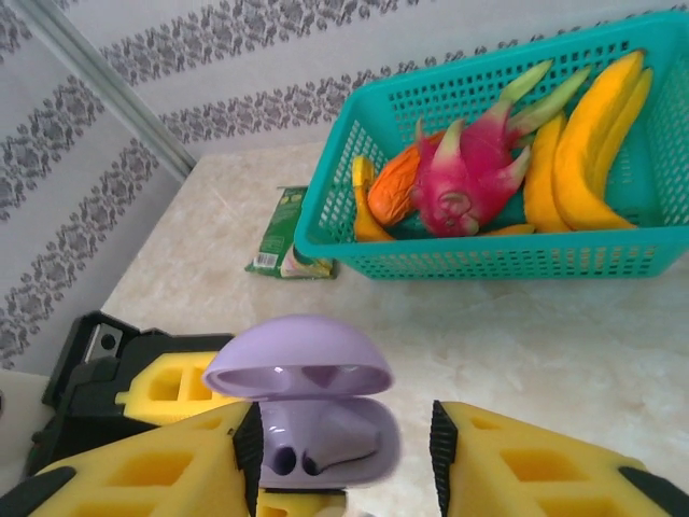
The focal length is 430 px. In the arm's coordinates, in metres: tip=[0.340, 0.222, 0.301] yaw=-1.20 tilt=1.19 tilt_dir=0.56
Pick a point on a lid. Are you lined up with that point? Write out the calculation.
Lid: at (295, 355)
Going straight down, the gripper lands at: (368, 439)
Gap right in the picture ≈ -0.008 m
Gap up in the picture ≈ 0.014 m
Picture right, in the arm's axes = (cos(yaw), sin(yaw)) = (cos(-1.20), sin(-1.20)) = (0.362, -0.932)
Picture up, in the arm's axes = (-sin(yaw), cos(yaw)) = (0.932, 0.362)
Move = gap right × picture right + gap up × picture up = -0.008 × (0.362, -0.932) + 0.014 × (0.932, 0.362) = (0.010, 0.013) m
Target = tip + move = (0.340, 0.222) + (0.010, 0.013) = (0.350, 0.235) m
Distance to move = √(0.010² + 0.013²) = 0.016 m
Lined up (within 0.02 m)? 0.016 < 0.02, so yes
